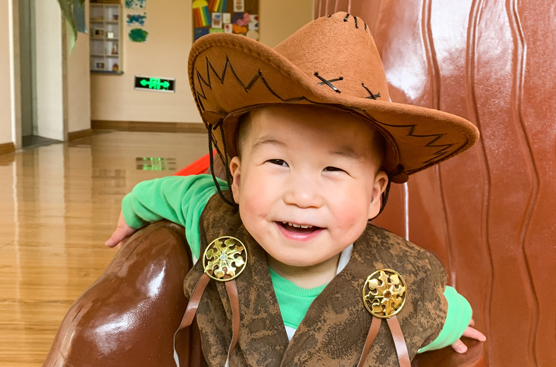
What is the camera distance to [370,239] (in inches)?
29.4

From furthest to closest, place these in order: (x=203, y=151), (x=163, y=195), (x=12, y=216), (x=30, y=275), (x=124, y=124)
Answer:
(x=124, y=124)
(x=203, y=151)
(x=12, y=216)
(x=30, y=275)
(x=163, y=195)

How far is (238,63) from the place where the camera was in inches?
21.7

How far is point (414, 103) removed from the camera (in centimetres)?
94

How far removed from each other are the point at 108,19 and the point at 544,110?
22.1 feet

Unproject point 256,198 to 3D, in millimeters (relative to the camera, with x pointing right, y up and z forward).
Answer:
(-29, -20, 645)

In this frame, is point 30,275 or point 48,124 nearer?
point 30,275

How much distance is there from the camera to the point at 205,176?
0.91 m

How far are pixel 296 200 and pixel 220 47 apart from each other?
209mm

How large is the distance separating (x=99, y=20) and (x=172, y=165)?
410cm

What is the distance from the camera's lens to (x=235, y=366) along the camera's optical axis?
2.34 feet

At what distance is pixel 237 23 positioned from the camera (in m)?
6.89

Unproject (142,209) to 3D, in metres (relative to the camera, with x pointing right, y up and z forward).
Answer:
(-0.24, -0.05, 0.87)

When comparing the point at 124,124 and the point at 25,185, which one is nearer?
the point at 25,185

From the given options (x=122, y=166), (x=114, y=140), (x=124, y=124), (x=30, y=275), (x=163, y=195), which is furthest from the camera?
(x=124, y=124)

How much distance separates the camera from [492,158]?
0.92 meters

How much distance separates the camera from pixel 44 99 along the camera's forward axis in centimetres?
518

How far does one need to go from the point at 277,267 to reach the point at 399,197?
308mm

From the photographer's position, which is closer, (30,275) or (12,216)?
(30,275)

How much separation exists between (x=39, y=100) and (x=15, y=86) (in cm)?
101

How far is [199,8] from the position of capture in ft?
22.2

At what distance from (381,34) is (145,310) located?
666 millimetres

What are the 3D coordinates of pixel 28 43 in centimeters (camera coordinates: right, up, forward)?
(-258, 145, 498)
